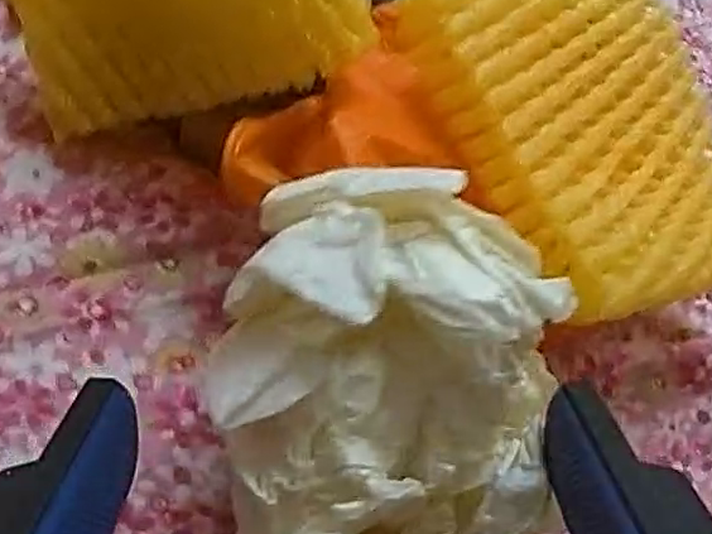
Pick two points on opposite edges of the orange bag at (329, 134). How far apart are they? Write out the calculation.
Actual size ≈ 4.3 cm
Opposite edges: (224, 189), (424, 87)
Size in pixels = √((424 − 224)² + (189 − 87)²) = 225 px
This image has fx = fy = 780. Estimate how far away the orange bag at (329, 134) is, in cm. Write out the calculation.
Depth = focal length × actual size / size in pixels = 780 × 4.3 / 225 = 14.9 cm
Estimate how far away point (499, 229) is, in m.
0.116
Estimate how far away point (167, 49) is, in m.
0.151
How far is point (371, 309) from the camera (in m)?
0.102
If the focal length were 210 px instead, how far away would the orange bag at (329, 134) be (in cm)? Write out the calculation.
Depth = focal length × actual size / size in pixels = 210 × 4.3 / 225 = 4.0 cm
